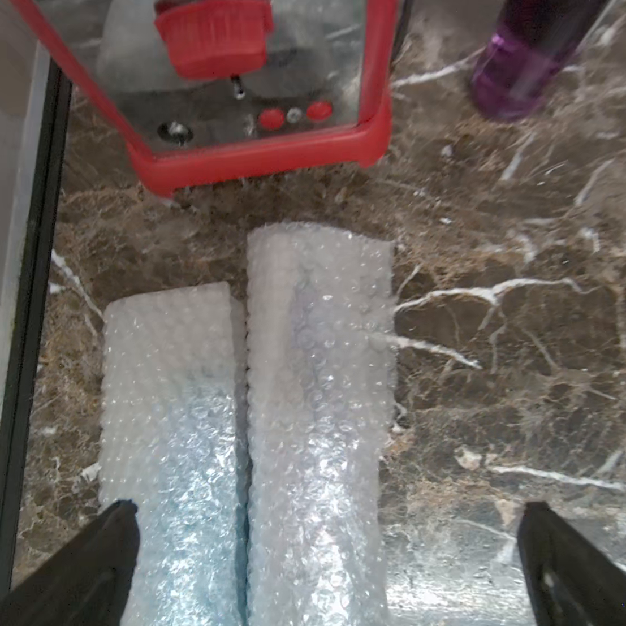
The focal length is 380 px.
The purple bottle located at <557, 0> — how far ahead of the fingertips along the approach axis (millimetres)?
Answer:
about 173 millimetres
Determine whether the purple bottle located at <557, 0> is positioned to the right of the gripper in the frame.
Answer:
yes
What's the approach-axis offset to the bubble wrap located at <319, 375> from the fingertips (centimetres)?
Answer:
about 9.2 centimetres
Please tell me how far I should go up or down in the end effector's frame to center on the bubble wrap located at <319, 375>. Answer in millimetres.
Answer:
25 millimetres down
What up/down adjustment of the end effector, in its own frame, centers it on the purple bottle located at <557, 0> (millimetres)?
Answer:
131 millimetres up
